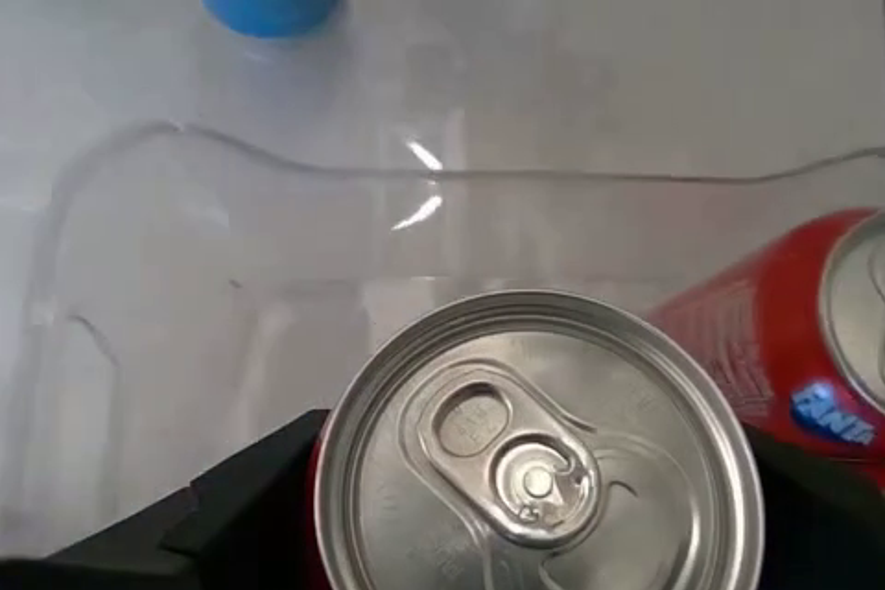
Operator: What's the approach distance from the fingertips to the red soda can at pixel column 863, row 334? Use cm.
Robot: 4.0 cm.
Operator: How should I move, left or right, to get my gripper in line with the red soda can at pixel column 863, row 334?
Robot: Right.
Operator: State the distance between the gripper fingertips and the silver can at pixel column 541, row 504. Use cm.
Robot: 3.3 cm.
